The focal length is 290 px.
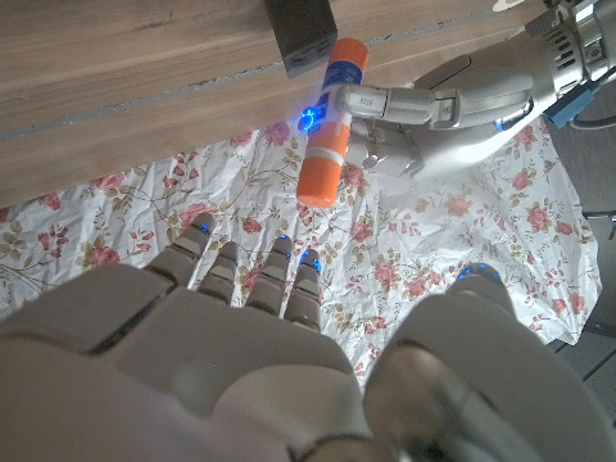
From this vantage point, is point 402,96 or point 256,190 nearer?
point 402,96

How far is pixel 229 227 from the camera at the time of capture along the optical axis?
635 mm

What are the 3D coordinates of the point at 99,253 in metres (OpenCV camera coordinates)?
(-0.415, 0.041, 0.534)

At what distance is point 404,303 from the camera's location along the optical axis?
0.754 metres

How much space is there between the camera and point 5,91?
0.235 m

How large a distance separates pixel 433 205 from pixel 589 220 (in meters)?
1.499

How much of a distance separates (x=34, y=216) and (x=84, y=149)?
235mm

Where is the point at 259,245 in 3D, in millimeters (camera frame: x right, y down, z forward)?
(-113, 32, 650)

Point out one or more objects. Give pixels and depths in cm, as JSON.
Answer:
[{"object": "stick", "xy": [330, 122], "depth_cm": 16.5}]

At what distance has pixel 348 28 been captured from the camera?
394 millimetres

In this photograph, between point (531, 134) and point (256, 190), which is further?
point (531, 134)

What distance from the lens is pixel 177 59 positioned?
0.297 m

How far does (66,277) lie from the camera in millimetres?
514

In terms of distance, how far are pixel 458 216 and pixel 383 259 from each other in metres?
0.256

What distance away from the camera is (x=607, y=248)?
1702 millimetres

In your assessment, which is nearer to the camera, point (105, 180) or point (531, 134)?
point (105, 180)

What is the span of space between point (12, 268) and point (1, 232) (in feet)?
0.208

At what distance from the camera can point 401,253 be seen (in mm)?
749
